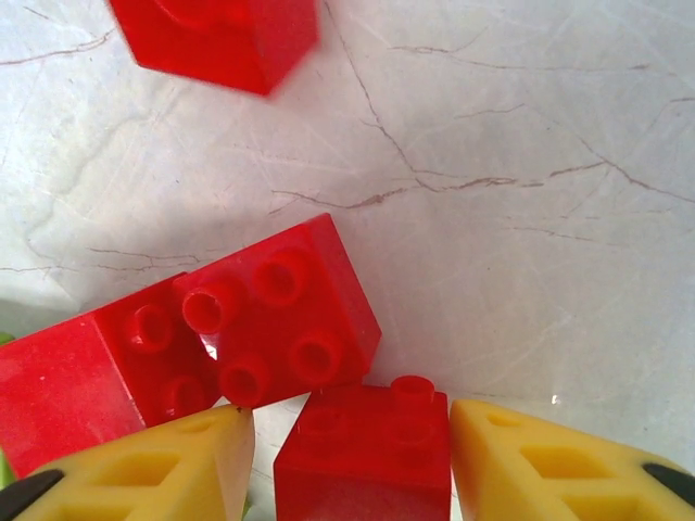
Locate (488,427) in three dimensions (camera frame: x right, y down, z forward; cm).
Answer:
(2.6, 2.9, 7.5)

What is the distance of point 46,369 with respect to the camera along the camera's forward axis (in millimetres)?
83

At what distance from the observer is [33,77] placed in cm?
10.4

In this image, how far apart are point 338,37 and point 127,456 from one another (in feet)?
0.286

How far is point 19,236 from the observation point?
0.379ft

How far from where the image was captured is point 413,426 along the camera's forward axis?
3.26 inches

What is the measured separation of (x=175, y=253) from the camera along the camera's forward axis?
106 mm

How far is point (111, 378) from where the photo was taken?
0.079 m

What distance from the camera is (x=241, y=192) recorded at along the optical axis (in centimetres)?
9.9

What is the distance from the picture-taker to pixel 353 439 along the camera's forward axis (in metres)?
0.082

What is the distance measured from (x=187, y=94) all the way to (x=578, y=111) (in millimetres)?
83

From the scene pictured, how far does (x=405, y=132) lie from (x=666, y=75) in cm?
4.8

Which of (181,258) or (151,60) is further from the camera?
(181,258)

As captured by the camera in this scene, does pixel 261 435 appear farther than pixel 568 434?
Yes

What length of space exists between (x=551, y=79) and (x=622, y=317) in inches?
1.99

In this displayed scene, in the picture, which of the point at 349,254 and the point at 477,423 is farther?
the point at 349,254

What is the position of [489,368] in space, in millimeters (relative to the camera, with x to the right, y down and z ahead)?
(33, 24, 96)
